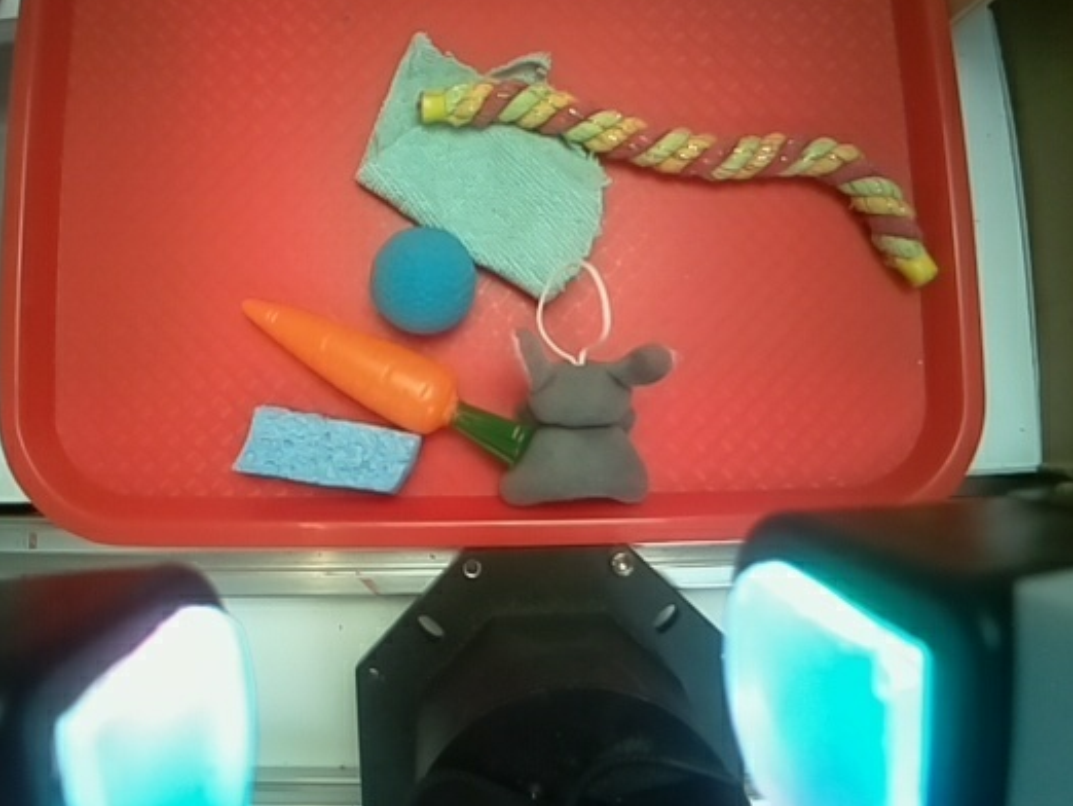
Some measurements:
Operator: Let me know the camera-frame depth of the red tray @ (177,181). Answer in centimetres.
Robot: 28.6 centimetres
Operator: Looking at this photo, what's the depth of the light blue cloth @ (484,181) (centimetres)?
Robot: 28.2 centimetres
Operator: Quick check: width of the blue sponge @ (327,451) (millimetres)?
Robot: 28 millimetres
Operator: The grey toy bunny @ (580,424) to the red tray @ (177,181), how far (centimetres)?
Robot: 19.9 centimetres
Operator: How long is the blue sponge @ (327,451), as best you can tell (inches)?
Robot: 2.7 inches
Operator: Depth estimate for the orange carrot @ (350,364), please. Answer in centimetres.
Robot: 27.2 centimetres
